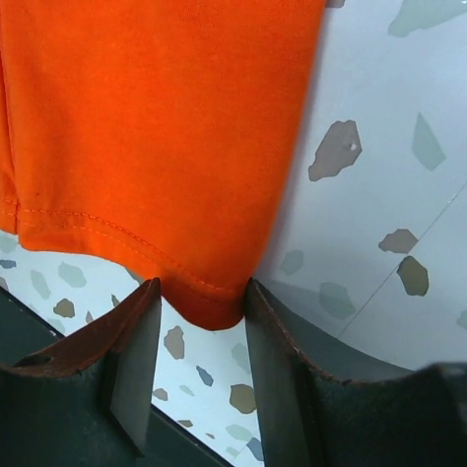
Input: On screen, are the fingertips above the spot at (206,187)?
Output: No.
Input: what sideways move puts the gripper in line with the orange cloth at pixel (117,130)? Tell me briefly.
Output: Probably 31 mm left.
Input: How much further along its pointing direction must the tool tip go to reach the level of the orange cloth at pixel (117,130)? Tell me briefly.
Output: Something like 42 mm.
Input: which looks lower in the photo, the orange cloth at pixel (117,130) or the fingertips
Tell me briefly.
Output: In the photo, the fingertips appear lower than the orange cloth at pixel (117,130).
